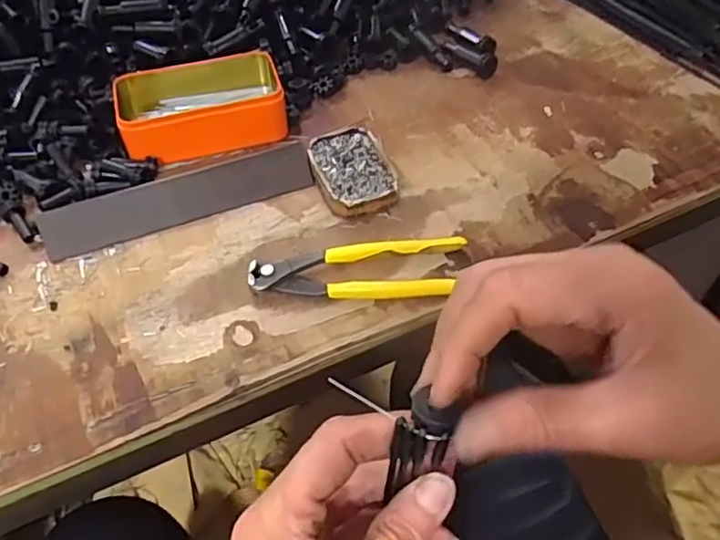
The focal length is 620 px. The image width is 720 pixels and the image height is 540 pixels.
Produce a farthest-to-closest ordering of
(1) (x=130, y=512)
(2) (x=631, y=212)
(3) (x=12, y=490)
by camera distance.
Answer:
(2) (x=631, y=212) > (1) (x=130, y=512) > (3) (x=12, y=490)

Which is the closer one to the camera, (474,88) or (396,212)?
(396,212)

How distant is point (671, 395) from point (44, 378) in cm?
38.5

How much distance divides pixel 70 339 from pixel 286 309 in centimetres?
15.3

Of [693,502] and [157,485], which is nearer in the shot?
[693,502]

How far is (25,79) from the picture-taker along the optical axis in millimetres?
573

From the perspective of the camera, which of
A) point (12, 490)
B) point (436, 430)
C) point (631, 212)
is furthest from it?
point (631, 212)

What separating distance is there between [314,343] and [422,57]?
344mm

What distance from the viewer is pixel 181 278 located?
1.555ft

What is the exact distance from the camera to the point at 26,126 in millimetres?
550

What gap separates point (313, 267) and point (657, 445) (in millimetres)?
307

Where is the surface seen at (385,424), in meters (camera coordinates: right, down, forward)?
(0.009, 0.057, 0.228)

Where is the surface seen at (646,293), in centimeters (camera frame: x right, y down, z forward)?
(9.6, 0.8, 20.7)

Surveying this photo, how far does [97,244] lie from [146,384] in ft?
0.450

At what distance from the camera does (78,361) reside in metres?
0.428

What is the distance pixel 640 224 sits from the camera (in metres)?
0.502

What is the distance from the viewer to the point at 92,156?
536 millimetres

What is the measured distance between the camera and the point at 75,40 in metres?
0.590

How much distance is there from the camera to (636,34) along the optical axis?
65.9 cm

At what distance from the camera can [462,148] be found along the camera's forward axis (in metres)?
0.559

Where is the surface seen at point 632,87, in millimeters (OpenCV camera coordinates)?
(266, -179, 608)

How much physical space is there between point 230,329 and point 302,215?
117mm
